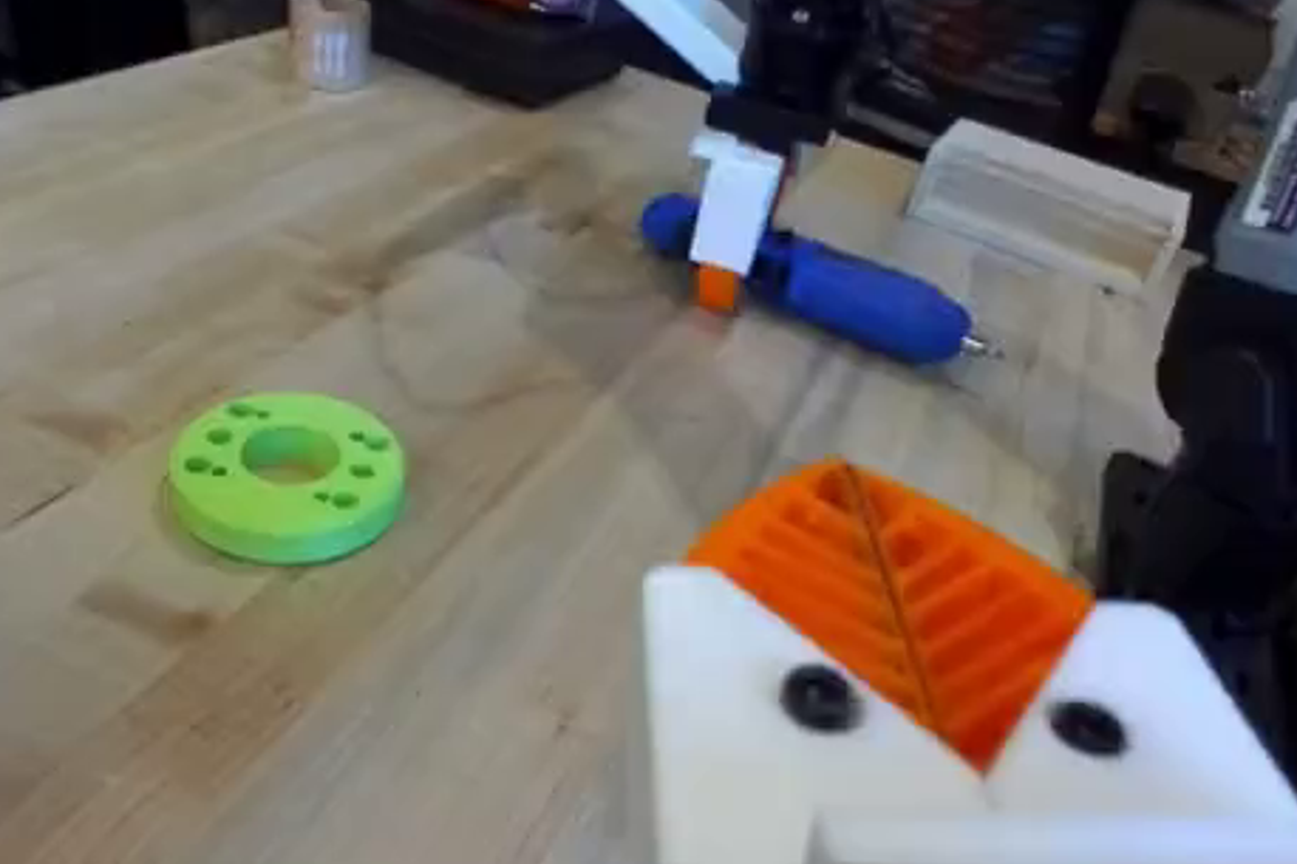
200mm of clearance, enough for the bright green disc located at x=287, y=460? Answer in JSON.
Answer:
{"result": true}
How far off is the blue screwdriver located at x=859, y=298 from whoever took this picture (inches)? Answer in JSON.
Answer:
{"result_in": 23.3}
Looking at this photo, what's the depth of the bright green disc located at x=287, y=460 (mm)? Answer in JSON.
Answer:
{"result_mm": 431}
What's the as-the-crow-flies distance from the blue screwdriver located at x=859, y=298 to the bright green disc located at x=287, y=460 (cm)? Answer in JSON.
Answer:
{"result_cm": 33.7}
